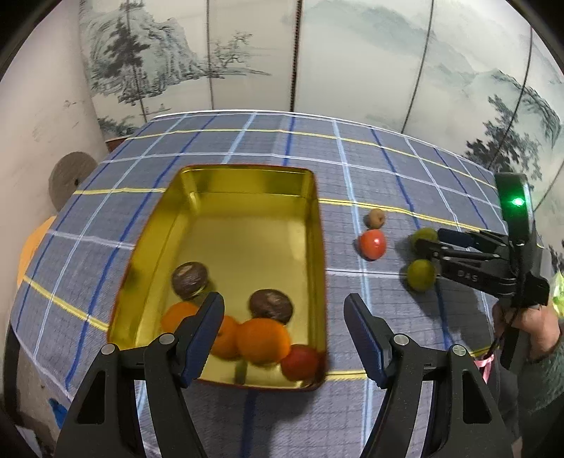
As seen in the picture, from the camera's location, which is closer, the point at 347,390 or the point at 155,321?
the point at 347,390

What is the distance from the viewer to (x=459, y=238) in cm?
20.7

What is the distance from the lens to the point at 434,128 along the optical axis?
678 millimetres

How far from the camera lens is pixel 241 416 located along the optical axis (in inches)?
5.28

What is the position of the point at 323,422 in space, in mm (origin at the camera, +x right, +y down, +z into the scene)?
(35, 157, 132)

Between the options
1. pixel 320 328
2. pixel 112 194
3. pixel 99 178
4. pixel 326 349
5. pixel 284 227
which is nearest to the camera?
pixel 326 349

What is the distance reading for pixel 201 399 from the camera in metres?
0.140

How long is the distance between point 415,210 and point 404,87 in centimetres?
69.5

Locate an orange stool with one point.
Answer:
(32,243)

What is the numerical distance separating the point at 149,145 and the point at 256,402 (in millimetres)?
514

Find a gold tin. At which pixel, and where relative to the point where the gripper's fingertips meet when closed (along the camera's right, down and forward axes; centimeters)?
(247, 169), offset (-4.4, -12.1, 13.0)

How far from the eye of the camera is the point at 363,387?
152 millimetres

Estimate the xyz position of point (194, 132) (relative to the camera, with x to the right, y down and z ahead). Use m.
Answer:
(-0.202, -0.242, 0.424)

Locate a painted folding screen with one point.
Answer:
(353, 53)

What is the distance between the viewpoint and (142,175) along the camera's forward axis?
1.065 ft

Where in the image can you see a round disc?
(69, 176)

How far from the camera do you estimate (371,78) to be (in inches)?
24.29

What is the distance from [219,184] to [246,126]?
9.56 inches

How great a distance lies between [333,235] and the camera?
0.258 metres

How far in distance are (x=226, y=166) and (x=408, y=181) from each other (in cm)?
31.9
